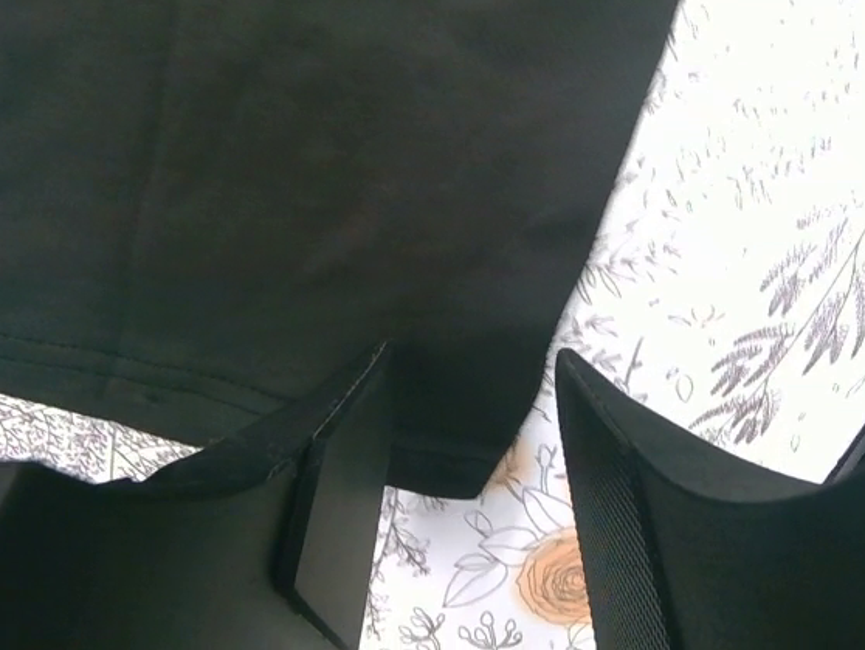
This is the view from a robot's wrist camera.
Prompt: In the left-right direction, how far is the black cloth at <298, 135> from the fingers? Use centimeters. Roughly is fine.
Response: 4cm left

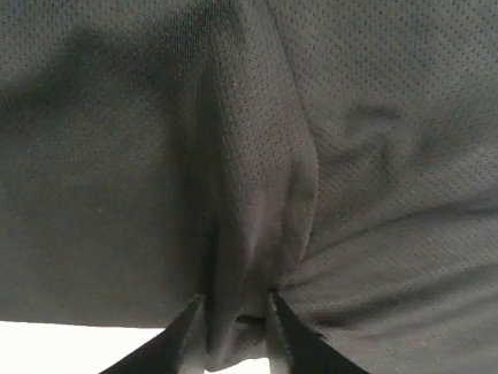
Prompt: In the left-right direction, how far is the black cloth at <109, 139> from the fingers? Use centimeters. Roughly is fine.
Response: 3cm left

